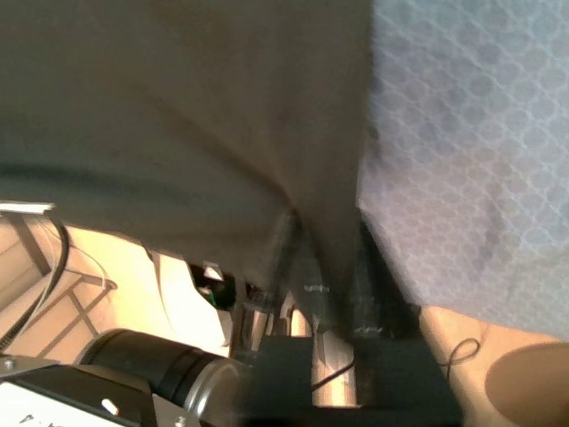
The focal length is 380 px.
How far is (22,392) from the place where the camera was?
38.1cm

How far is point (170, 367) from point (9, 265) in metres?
1.380

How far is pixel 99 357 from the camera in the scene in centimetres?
46.5

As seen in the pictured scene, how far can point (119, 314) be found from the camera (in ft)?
5.376

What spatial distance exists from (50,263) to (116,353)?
140.1 cm

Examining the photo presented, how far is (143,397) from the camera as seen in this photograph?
0.379 meters

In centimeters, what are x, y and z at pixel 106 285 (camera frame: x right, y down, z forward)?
(-71.1, 28.7, 153.6)

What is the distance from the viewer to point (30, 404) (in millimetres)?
370

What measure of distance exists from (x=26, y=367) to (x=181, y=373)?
16.1cm

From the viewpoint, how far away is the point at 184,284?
0.861 m

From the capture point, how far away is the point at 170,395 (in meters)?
0.418

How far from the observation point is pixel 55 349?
1574mm

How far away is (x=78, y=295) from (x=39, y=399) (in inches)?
56.75

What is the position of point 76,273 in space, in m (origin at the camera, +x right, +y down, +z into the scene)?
(-0.859, 0.246, 1.589)

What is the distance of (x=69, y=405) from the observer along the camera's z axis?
1.192ft

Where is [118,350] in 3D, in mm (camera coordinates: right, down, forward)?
(-204, 168, 472)
